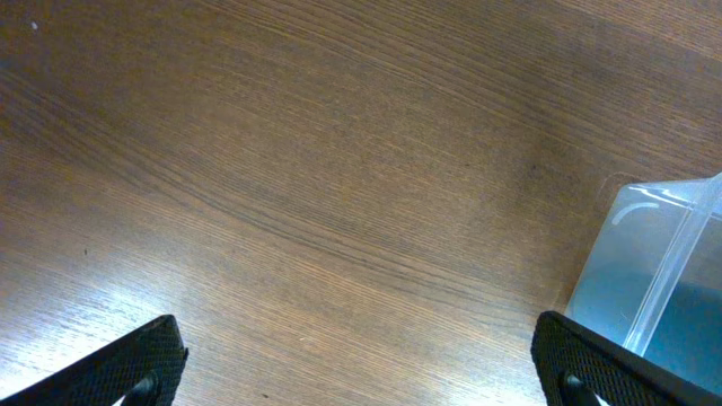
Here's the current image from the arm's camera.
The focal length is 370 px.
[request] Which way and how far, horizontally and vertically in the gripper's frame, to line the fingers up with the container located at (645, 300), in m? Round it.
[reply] Move the gripper 0.17 meters right and 0.07 meters down.
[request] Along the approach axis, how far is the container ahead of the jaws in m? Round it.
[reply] I'd say 0.09 meters.
